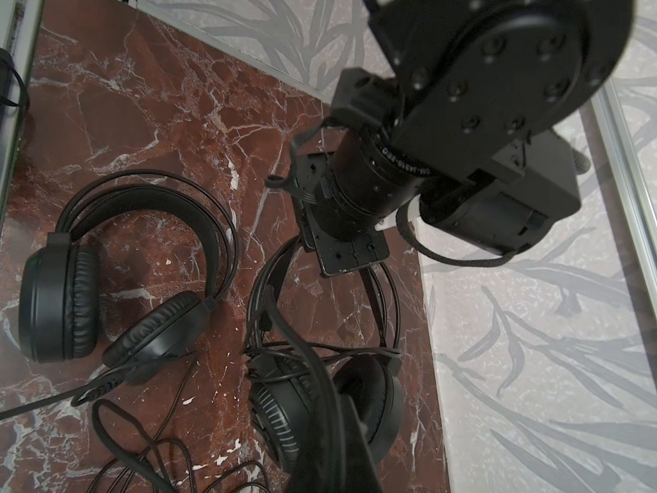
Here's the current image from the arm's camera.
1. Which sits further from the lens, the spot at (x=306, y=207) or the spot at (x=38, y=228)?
The spot at (x=38, y=228)
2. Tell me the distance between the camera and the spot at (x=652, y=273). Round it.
40 cm
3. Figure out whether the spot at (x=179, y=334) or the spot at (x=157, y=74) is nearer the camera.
The spot at (x=179, y=334)
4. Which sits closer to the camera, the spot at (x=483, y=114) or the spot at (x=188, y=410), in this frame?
The spot at (x=483, y=114)
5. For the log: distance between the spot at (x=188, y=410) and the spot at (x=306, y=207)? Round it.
29 cm
